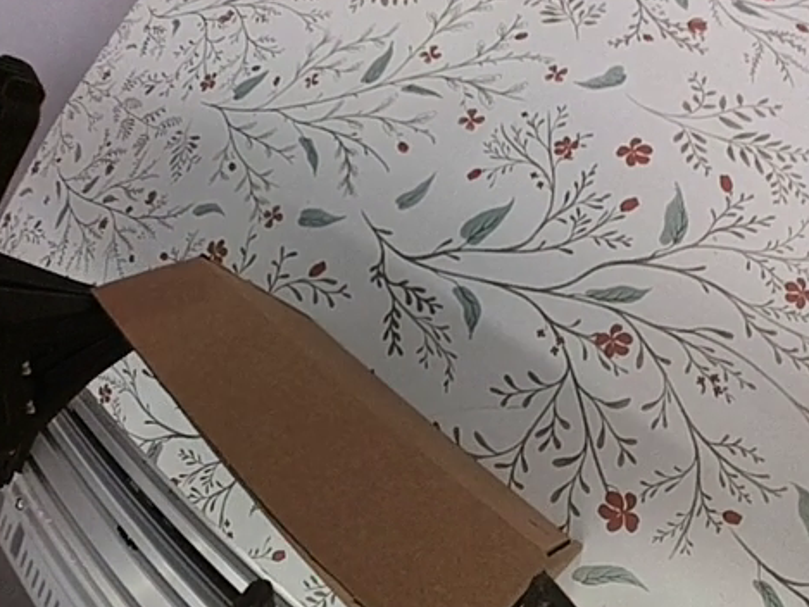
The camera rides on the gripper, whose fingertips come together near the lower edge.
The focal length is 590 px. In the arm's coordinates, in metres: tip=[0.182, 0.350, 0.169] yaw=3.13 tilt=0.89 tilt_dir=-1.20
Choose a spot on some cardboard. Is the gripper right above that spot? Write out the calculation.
Cardboard: at (413, 533)
Going straight down, the gripper lands at: (487, 574)
Offset right in the picture ~ -0.020 m
Offset up in the picture ~ 0.012 m
Picture right, in the arm's axes = (cos(yaw), sin(yaw)) = (cos(3.13), sin(3.13)) = (-1.000, 0.012)
Picture up, in the arm's axes = (-sin(yaw), cos(yaw)) = (-0.012, -1.000)
Move = offset right * picture right + offset up * picture up = -0.020 * (-1.000, 0.012) + 0.012 * (-0.012, -1.000) = (0.020, -0.012) m
Goal = tip + move = (0.182, 0.350) + (0.020, -0.012) = (0.202, 0.338) m
Distance to move = sqrt(0.020**2 + (-0.012)**2) = 0.023 m
Lined up (within 0.02 m)? 0.023 >= 0.02, so no
